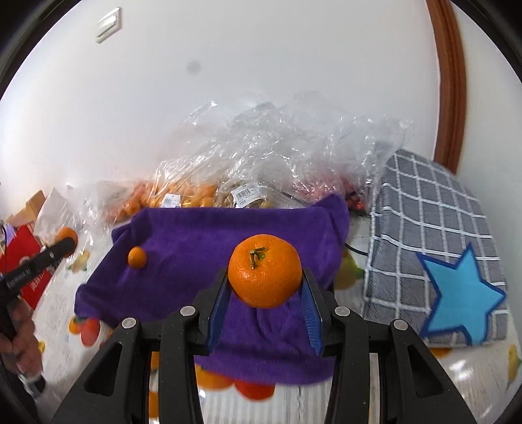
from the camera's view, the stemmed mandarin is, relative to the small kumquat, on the right.
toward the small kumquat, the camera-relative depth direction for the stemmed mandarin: farther
